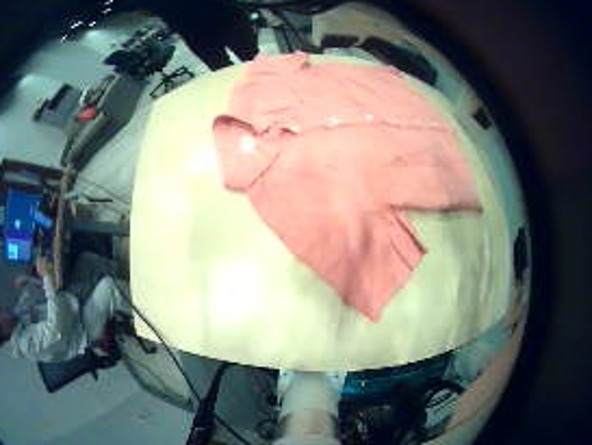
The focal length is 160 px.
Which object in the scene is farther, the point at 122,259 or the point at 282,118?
the point at 122,259

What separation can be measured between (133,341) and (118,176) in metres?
1.997

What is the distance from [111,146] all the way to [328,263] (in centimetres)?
330.1

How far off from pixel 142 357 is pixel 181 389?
0.550 meters

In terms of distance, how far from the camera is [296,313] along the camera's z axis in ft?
0.757

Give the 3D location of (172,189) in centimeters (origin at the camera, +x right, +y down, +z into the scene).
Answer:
(-25.1, -8.5, 28.3)

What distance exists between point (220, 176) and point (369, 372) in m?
0.509

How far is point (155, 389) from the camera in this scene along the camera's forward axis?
609 mm

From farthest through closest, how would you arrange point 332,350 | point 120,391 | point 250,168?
point 120,391, point 250,168, point 332,350

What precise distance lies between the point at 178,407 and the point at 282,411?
1772 millimetres

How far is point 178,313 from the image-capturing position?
22.3cm

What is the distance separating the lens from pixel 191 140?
0.311 m

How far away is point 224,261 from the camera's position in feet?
0.815

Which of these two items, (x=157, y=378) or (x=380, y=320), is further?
(x=157, y=378)

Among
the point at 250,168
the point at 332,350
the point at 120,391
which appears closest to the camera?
the point at 332,350

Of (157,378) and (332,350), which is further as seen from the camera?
(157,378)

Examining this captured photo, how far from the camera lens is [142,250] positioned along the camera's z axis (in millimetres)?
254

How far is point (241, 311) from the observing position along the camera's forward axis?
22.9 cm

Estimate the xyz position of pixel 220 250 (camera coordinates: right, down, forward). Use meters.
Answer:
(-0.127, 0.045, 0.252)

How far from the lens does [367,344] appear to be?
0.723 ft

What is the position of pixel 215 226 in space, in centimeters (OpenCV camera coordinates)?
(-13.7, 0.3, 26.2)

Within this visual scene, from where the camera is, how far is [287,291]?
0.782 feet

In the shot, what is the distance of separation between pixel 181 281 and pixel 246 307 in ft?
0.465
